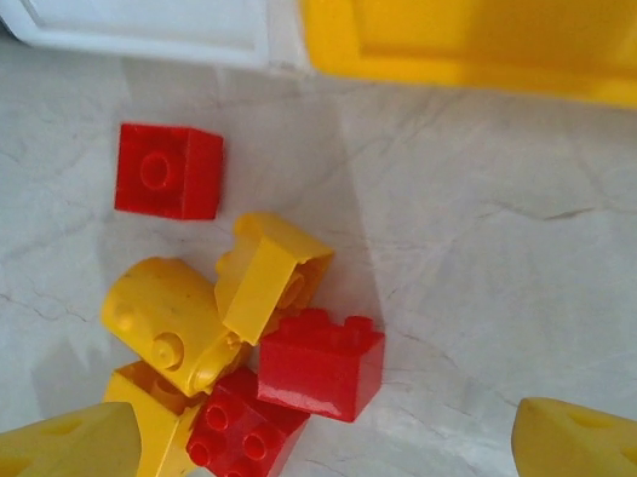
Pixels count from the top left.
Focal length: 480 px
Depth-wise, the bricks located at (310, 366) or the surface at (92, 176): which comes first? The bricks located at (310, 366).
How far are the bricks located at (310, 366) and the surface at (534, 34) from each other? Approx. 4.0 inches.
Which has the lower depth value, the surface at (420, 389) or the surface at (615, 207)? The surface at (615, 207).
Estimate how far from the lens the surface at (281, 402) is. Approx. 5.5 inches.
